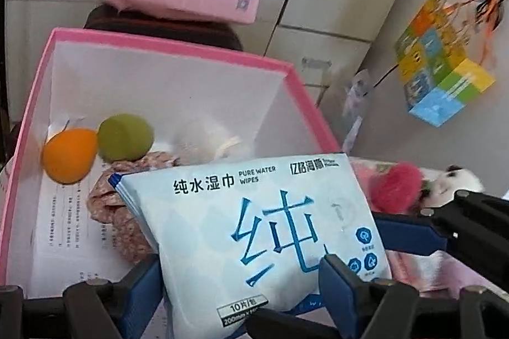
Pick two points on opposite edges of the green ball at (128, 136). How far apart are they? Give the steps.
Actual size ≈ 4.8 cm
Edges: (98, 139), (154, 135)
Size in pixels = √((154 - 98)² + (139 - 135)²) = 56 px
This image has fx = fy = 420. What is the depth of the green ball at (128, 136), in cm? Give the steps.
Depth = focal length × actual size / size in pixels = 420 × 4.8 / 56 = 36.0 cm
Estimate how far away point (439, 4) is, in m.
0.851
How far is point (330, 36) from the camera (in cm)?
115.0
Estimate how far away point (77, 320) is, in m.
0.079
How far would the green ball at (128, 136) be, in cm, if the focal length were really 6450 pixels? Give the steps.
Depth = focal length × actual size / size in pixels = 6450 × 4.8 / 56 = 552.9 cm
